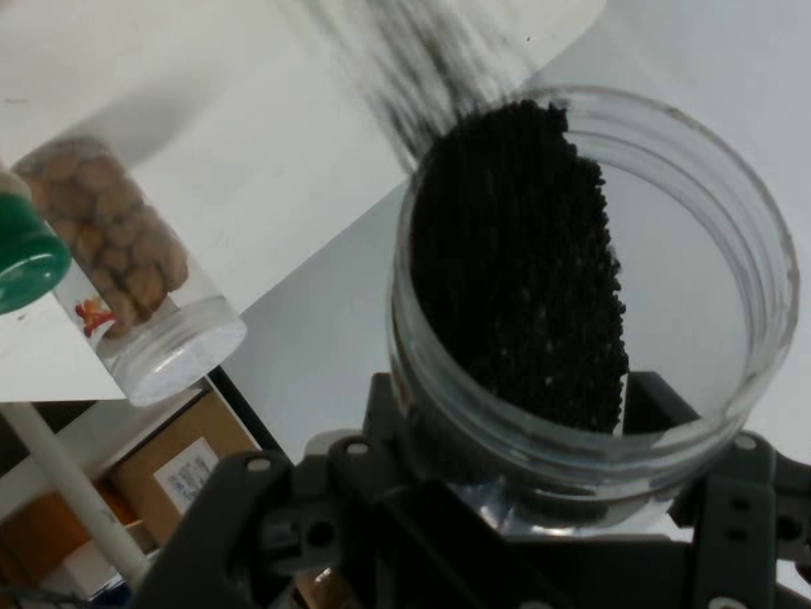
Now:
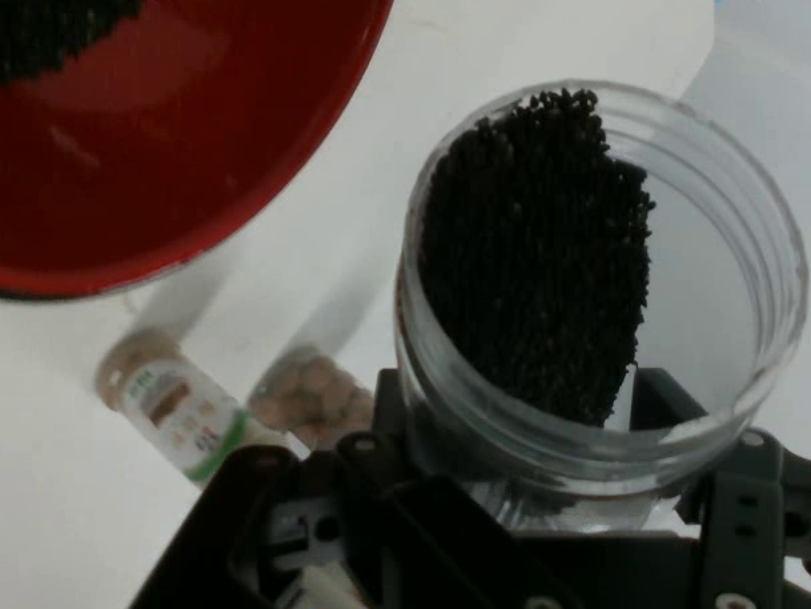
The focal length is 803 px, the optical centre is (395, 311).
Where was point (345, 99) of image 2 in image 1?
out of view
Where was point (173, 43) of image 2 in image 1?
out of view
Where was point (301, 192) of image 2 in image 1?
out of view
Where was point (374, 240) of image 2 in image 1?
[208, 48]
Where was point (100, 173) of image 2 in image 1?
out of view
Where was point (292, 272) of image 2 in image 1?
[100, 36]
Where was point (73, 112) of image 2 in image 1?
out of view
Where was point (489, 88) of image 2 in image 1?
out of view
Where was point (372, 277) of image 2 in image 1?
[194, 94]
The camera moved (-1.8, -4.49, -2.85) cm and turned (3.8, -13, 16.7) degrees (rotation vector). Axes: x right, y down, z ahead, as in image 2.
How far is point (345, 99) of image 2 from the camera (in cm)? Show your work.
Match in image 1: out of view, so can't triangulate
Depth ~ 24.3 cm
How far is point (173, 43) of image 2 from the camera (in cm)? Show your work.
Match in image 1: out of view, so can't triangulate
Depth ~ 23.8 cm
